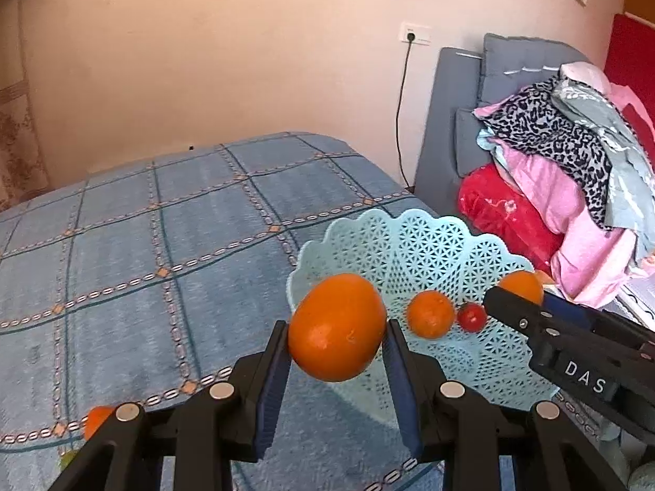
> If the orange at (335, 332) and the red fruit at (472, 318) swapped places, which one would move rightward in the picture, the orange at (335, 332) or the red fruit at (472, 318)?
A. the red fruit
B. the orange
B.
> In the picture, is moving to the blue checked cloth at (131, 282) from the centre a move away from or towards the right edge?
A. away from
B. towards
A.
> If the wrist camera were aimed at the red fruit at (472, 318), which way should it pan to aim at the orange at (335, 332), right or left?
A. right
B. left
B.
> Which would a lidar pulse from the camera bounce back from later: the orange at (335, 332) or the red fruit at (472, 318)?
A. the red fruit
B. the orange
A.
> Suppose a radar at the camera lens pinged once. Would the echo off the red fruit at (472, 318) arrive after the echo off the orange at (335, 332)?
A. yes
B. no
A.
> To push the blue checked cloth at (131, 282) out of the shot without it ever being centred, should the camera turn right or left?
A. right
B. left
A.
